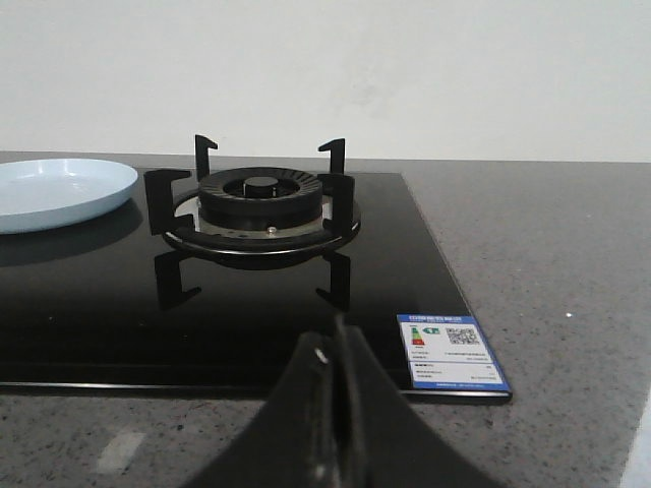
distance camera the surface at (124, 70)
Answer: 27 in.
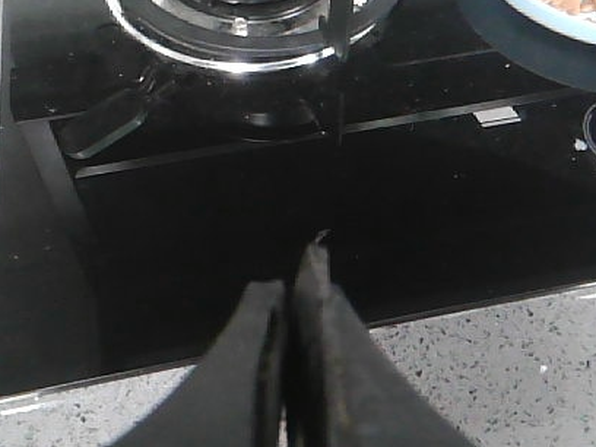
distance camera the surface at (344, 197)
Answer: 13 in.
